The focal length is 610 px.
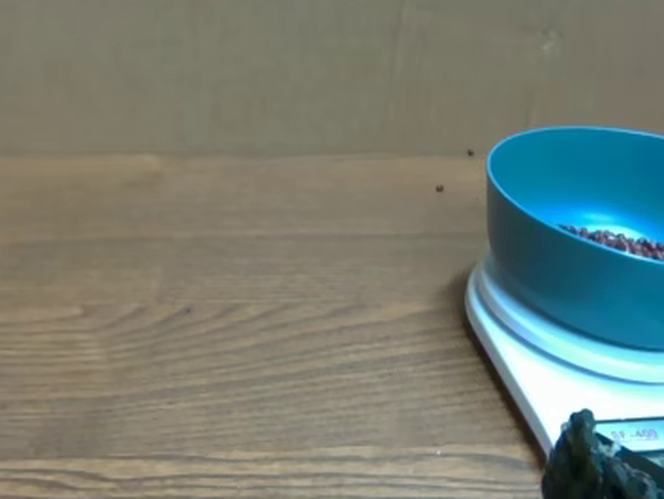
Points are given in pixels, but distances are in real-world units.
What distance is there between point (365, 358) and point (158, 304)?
0.452ft

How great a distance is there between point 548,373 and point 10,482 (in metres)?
0.27

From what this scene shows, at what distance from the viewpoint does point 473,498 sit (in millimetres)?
288

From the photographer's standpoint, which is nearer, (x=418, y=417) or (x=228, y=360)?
(x=418, y=417)

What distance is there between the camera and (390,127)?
0.62 m

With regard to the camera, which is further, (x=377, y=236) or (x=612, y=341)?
(x=377, y=236)

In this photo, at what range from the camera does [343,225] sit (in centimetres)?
49.7

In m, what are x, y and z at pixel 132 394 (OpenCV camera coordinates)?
(-0.108, 0.078, 0.321)

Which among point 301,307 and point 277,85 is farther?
point 277,85

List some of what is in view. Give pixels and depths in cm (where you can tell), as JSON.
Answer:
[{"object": "bowl", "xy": [661, 257]}, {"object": "cardboard wall", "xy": [230, 12], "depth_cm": 53.8}]

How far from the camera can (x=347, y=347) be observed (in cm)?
37.0

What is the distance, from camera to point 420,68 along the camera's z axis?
59.0 cm

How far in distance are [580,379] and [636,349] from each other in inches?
1.23

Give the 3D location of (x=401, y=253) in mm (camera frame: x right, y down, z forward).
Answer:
(51, 3, 466)

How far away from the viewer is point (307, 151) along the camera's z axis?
61.7 cm

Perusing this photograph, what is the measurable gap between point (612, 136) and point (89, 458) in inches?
14.50

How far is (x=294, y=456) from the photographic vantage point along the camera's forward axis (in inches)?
11.75

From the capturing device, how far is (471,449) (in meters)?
0.31
